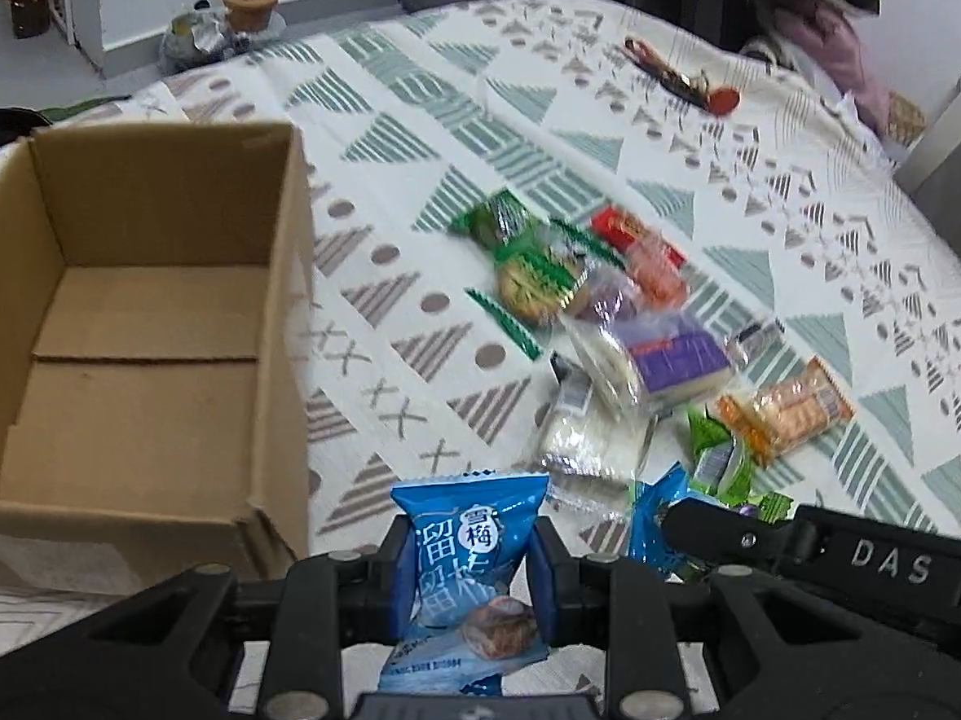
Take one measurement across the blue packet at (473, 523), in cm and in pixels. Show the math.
Actual span: about 3.0 cm
Edges: (467, 475), (485, 603)
Apparent span = sqrt((485 - 467)^2 + (603 - 475)^2) = 129 px
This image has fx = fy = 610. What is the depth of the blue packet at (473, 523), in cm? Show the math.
Depth = focal length * actual span / apparent span = 610 * 3.0 / 129 = 14.2 cm
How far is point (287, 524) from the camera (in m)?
0.19
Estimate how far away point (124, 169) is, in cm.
26.1
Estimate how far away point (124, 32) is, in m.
1.05
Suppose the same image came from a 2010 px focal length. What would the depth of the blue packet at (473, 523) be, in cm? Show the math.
Depth = focal length * actual span / apparent span = 2010 * 3.0 / 129 = 46.7 cm
